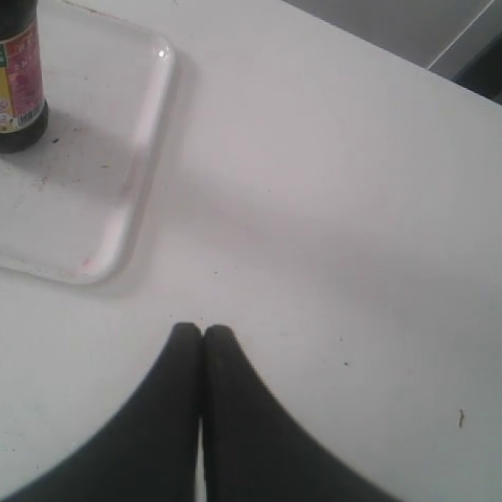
Input: gripper has to go right for the tray seen at (95, 199)? (yes/no)
Output: No.
Input: With 30 inches more along my pointing direction, would I still be short of the tray seen at (95, 199)? (yes/no)
Output: No.
